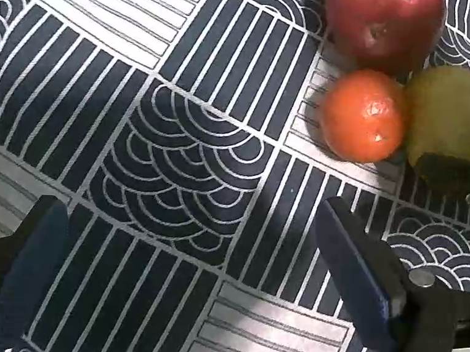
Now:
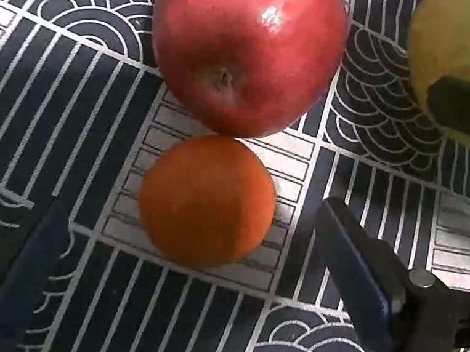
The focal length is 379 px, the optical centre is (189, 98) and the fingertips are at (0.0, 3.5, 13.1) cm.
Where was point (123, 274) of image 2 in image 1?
[298, 176]
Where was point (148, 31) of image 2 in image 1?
[307, 7]
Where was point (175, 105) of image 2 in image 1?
[330, 59]
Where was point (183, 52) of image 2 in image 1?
[357, 16]
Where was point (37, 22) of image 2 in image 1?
out of view
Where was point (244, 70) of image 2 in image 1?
[396, 28]
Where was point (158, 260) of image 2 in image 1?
[323, 166]
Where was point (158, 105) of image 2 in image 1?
[318, 58]
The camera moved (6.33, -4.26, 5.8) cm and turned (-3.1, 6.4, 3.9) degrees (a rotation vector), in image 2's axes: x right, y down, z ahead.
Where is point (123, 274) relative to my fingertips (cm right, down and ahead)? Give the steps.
Same point in image 1: (298, 176)
Lens distortion: too large to triangulate
Estimated depth ≈ 13.6 cm
Right of the camera ≈ -2.6 cm
Down from the camera ≈ 7.0 cm
Offset = (right, down, depth) - fingertips = (-2.6, 7.0, 13.6) - (0.0, 3.5, 13.1) = (-2.6, 3.5, 0.5) cm
Between the fingers? no
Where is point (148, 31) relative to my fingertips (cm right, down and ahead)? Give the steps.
Same point in image 1: (307, 7)
Lens distortion: too large to triangulate
Estimated depth ≈ 17.0 cm
Right of the camera = (x - centre x) * depth / focal length = (148 - 189) * 17.0 / 379 = -1.8 cm
Down from the camera = (y - centre y) * depth / focal length = (31 - 98) * 17.0 / 379 = -3.0 cm
Offset = (right, down, depth) - fingertips = (-1.8, -3.0, 17.0) - (0.0, 3.5, 13.1) = (-1.8, -6.5, 3.9) cm
Between the fingers? no
